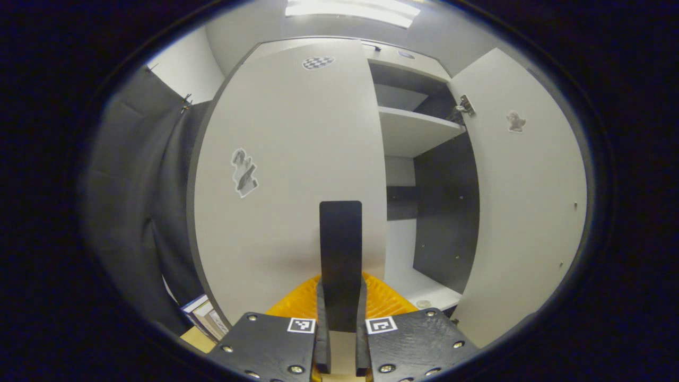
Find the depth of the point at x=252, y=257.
18.8 centimeters.

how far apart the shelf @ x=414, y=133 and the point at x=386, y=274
51.5 centimeters.

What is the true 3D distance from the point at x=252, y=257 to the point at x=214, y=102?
30.6 centimeters.

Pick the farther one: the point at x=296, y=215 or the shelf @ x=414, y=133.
The shelf @ x=414, y=133.

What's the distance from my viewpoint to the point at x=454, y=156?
35.4 centimeters.

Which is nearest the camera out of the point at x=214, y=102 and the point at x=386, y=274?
The point at x=214, y=102.

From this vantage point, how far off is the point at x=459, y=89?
26.6 centimeters.

